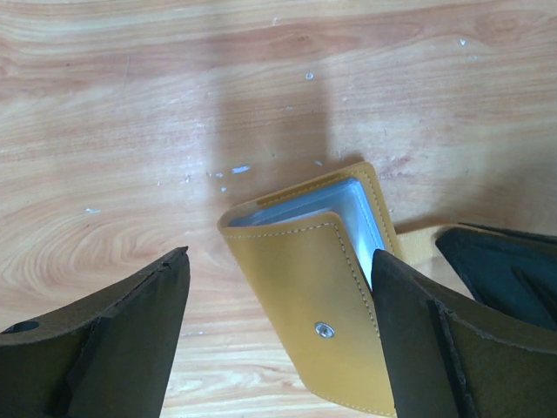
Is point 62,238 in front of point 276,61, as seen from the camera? no
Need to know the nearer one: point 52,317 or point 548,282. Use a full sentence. Between point 52,317 and point 548,282, the one more in the foreground is point 52,317.
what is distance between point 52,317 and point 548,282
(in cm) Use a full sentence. Point 52,317 and point 548,282 sit about 16.9 cm from each other.
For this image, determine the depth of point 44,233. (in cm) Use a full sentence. From the look of it, point 44,233 is 19.7 cm from the camera.
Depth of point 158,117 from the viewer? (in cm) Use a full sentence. The distance from the camera to point 158,117 is 17.6 cm.
